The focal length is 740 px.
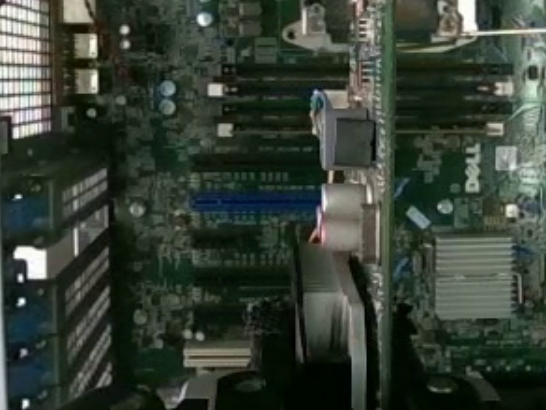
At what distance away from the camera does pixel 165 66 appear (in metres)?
0.384

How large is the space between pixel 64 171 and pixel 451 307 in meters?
0.217

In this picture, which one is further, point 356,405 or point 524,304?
point 524,304

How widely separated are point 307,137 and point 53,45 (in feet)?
0.446

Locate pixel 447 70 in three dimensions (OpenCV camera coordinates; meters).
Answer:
(0.092, -0.071, 0.382)

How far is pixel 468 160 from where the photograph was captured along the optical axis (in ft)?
1.288

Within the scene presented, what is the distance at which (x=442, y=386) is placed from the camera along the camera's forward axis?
11.4cm

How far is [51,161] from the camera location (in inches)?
12.47

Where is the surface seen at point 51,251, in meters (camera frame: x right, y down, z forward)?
(-0.087, 0.018, 0.295)

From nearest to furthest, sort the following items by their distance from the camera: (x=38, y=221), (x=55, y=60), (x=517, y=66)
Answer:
1. (x=38, y=221)
2. (x=55, y=60)
3. (x=517, y=66)

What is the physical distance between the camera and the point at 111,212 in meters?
0.392

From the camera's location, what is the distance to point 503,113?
38.4 centimetres

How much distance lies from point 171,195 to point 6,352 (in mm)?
154

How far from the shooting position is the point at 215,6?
0.377 metres

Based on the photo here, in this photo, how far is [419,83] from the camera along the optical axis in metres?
0.384

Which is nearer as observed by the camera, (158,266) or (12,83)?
(12,83)

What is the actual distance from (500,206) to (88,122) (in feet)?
0.730

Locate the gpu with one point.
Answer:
[378, 128]
